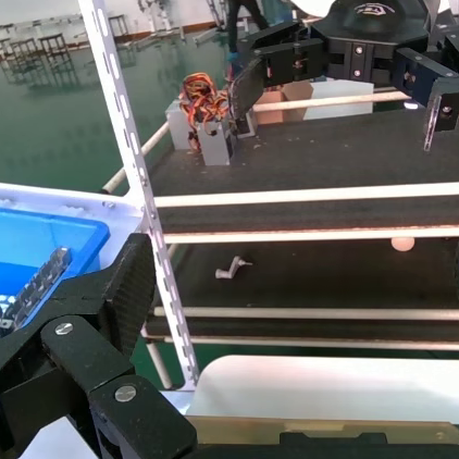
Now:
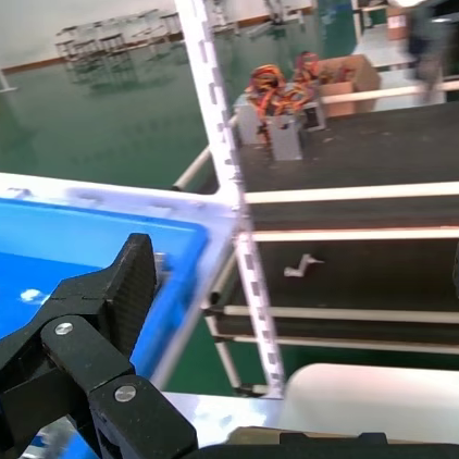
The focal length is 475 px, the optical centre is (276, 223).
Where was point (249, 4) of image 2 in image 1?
[195, 10]
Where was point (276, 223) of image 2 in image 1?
[202, 225]
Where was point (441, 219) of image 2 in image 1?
[352, 221]
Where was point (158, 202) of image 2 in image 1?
[71, 203]
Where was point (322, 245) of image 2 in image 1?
[248, 247]
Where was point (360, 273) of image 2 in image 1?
[287, 274]
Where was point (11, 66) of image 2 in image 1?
out of view
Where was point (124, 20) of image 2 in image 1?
[65, 19]
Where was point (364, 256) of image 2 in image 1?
[292, 257]
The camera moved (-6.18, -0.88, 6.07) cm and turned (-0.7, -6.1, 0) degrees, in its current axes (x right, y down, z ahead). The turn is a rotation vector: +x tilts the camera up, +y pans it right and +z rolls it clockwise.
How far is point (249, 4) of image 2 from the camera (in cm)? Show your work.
In image 1: (195, 10)
Lens distortion: small
Without the rotation = (195, 10) rotated by (0.7, 6.1, 0) degrees = (246, 6)
Shift in x = 246 - 249 = -3 px, too small to triangulate
Depth by eye ~ 592.6 cm
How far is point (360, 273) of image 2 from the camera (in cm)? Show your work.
In image 1: (287, 274)
Lens distortion: small
Without the rotation = (287, 274) rotated by (0.7, 6.1, 0) degrees = (338, 269)
Shift in x = 338 - 360 = -22 px
Pixels from centre = 338 - 276 = 62 px
Depth = (focal length * move right - pixels from centre * move ahead) / shift = (475 * (-6.18) - 62 * 6.07) / (-22) = (-2935.5 - 376.34) / (-22) = -3311.84 / (-22) = 150.5 cm
